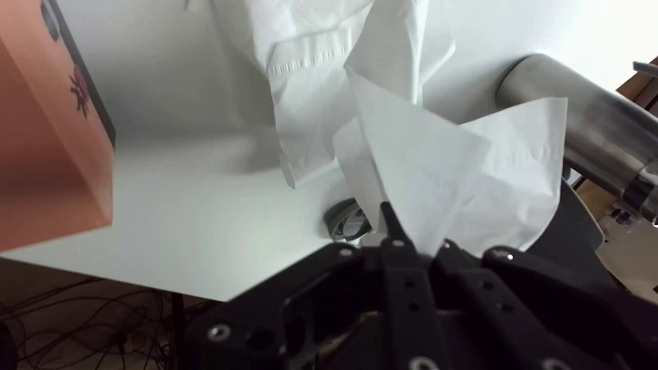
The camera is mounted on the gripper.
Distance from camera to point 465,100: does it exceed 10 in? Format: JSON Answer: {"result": true}
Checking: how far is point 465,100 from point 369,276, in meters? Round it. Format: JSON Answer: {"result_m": 0.43}
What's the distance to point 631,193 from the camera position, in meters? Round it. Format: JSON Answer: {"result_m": 0.38}
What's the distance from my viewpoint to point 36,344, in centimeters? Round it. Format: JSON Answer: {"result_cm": 156}
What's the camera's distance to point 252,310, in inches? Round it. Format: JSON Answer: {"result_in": 4}
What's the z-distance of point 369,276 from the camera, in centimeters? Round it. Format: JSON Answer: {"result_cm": 12}
